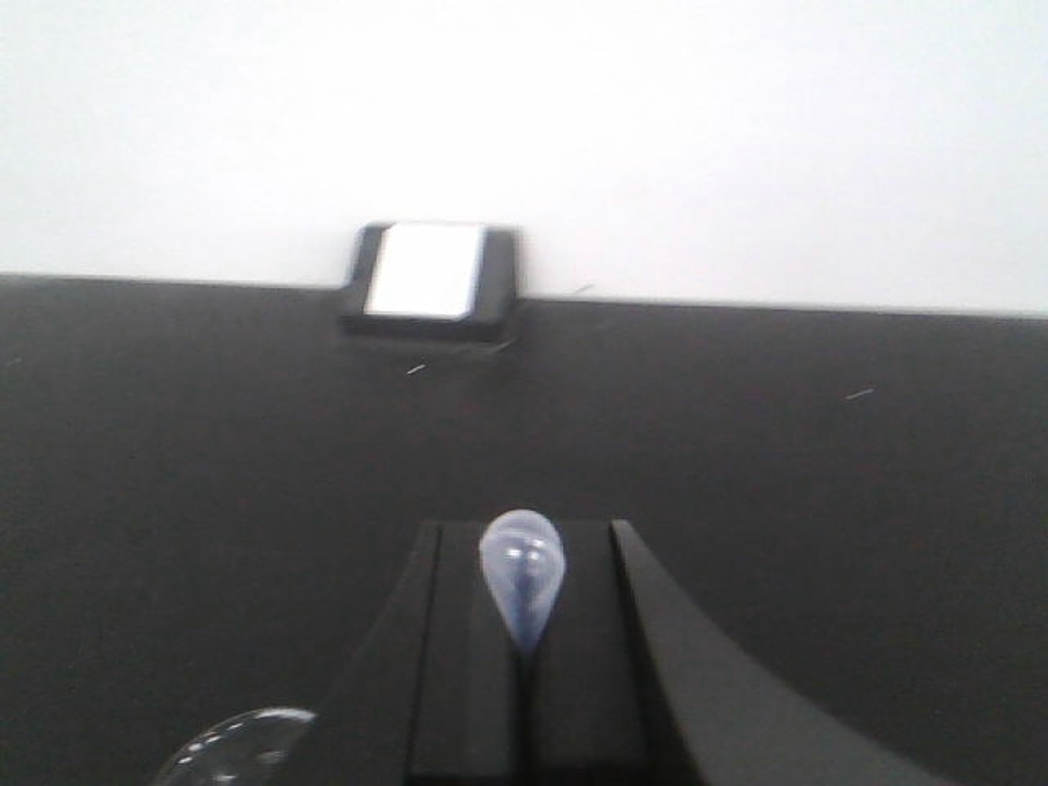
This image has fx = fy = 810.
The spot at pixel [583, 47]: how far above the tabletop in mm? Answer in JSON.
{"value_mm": 216}

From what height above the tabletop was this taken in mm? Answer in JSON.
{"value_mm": 359}

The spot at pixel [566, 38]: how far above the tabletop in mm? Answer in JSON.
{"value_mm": 222}

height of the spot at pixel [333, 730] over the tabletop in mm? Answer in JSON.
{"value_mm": 291}

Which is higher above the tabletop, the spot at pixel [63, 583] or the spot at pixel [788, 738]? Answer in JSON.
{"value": "spot at pixel [788, 738]"}

